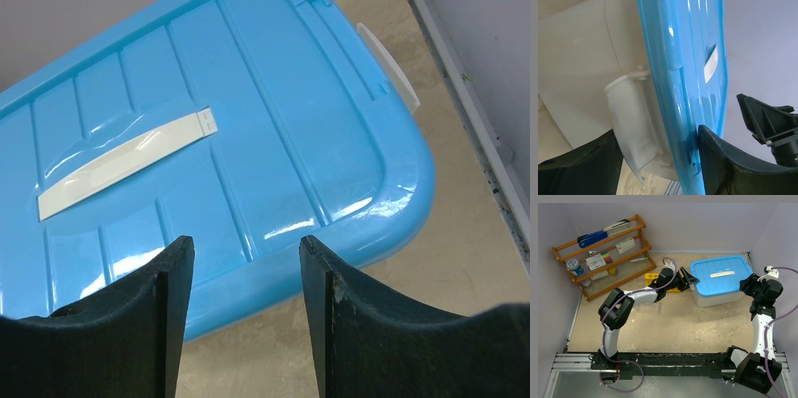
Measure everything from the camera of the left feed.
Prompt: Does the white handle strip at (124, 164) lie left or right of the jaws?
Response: left

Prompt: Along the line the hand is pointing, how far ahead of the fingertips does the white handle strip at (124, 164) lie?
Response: 8.0 centimetres

